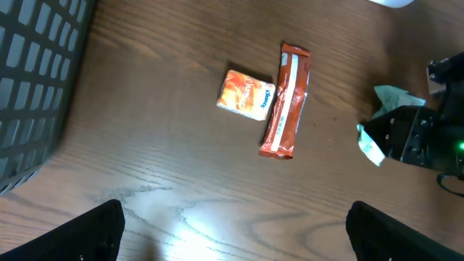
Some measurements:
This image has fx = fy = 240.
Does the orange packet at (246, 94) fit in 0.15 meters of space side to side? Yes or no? yes
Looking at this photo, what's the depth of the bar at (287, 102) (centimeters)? 34.6 centimeters
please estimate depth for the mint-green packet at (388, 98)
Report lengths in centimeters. 37.7 centimeters
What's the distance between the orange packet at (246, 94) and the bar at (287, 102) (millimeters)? 62 millimeters
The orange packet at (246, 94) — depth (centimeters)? 33.3 centimeters
